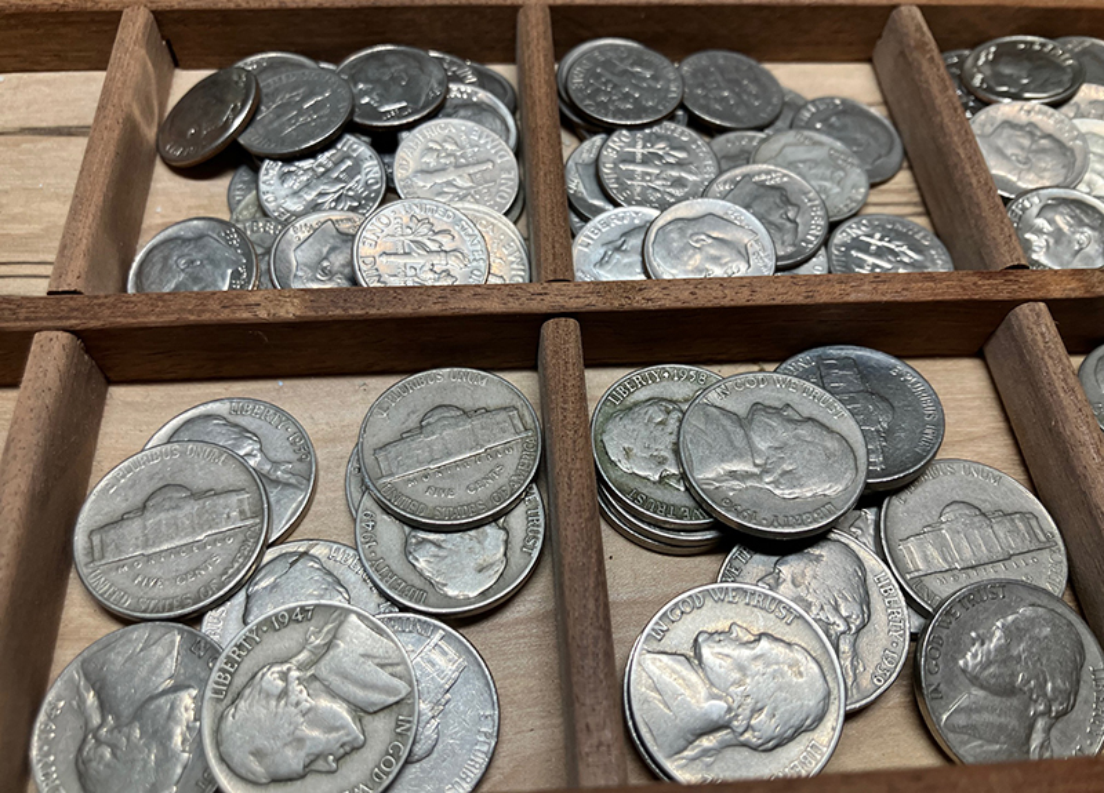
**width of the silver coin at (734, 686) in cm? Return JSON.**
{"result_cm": 2.2}

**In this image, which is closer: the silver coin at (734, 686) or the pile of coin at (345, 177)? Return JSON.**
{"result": "silver coin"}

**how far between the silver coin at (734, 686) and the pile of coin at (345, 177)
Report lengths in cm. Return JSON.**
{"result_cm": 7.8}

